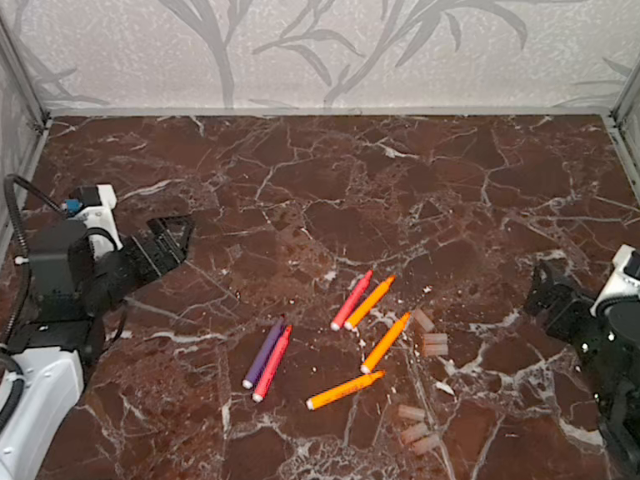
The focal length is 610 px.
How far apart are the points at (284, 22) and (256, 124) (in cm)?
21.5
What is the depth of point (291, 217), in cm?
108.1
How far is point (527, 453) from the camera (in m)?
0.830
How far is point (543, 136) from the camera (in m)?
1.213
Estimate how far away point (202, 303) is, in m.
0.976
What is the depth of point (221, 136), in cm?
121.0
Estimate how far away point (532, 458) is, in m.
0.826
